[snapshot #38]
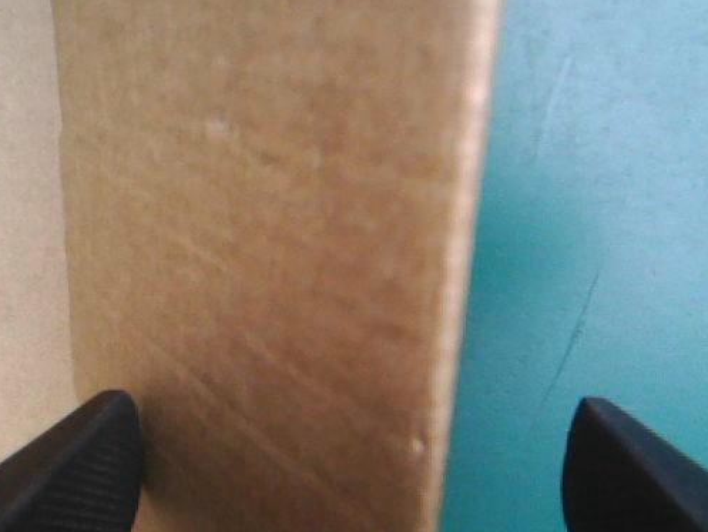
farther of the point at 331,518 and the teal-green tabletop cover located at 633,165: The teal-green tabletop cover located at 633,165
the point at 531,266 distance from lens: 7 in
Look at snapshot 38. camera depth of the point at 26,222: 7 in
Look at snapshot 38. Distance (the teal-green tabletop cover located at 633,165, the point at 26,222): 6 in
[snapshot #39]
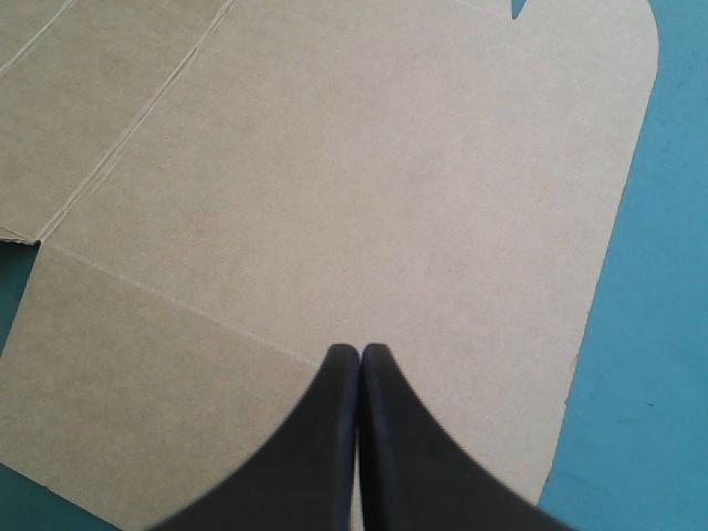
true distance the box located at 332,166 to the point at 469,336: 5 in
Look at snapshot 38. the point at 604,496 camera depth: 4 in
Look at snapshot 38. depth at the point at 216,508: 4 in
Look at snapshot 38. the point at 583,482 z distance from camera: 4 in
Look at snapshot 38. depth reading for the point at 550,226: 7 in
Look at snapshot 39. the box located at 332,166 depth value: 13 in
